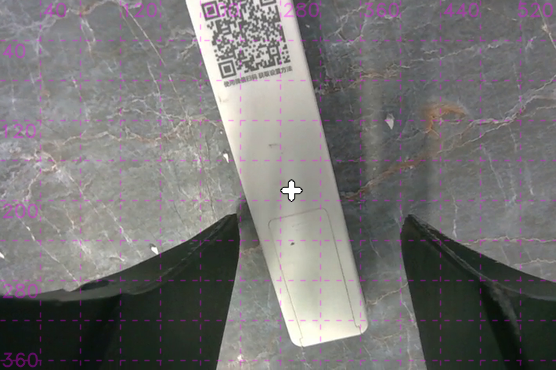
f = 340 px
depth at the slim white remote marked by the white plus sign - 13.0 cm
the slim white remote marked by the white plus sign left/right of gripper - Left
